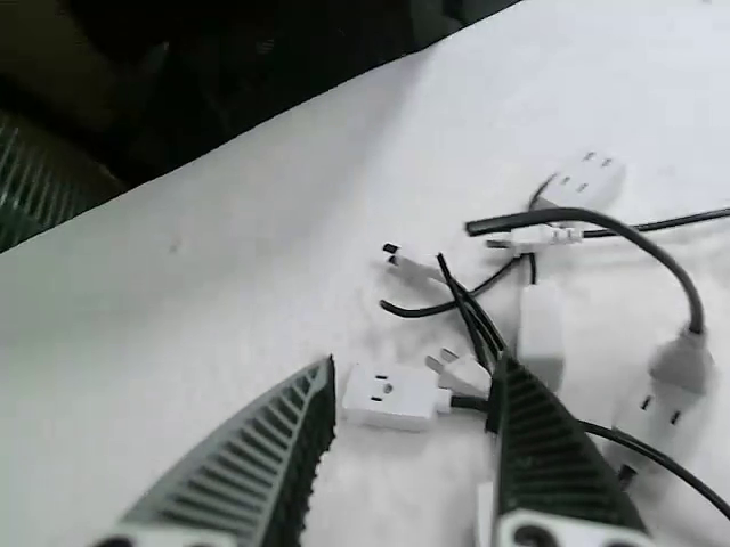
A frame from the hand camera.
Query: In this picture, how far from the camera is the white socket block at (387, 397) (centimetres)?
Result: 26.5
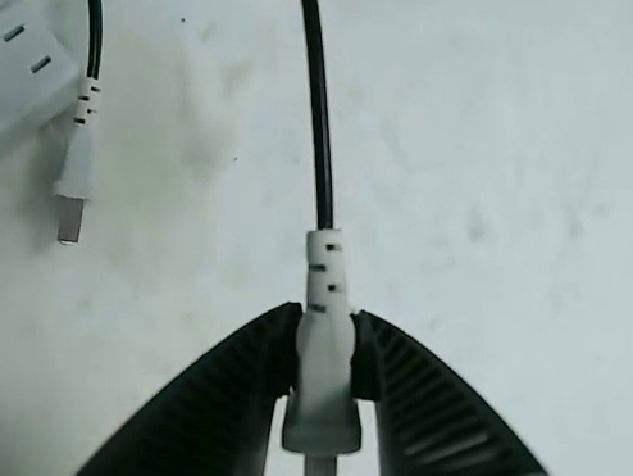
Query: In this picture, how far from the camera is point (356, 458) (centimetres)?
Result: 21.4
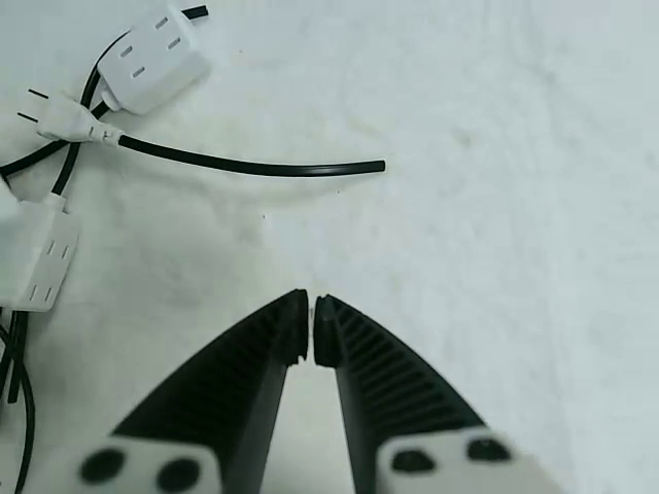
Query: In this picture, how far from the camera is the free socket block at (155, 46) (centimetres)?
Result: 21.3
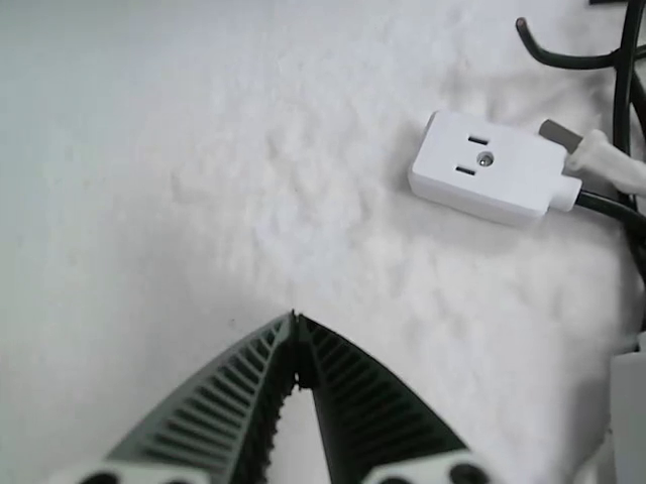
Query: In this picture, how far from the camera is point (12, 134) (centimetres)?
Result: 26.6
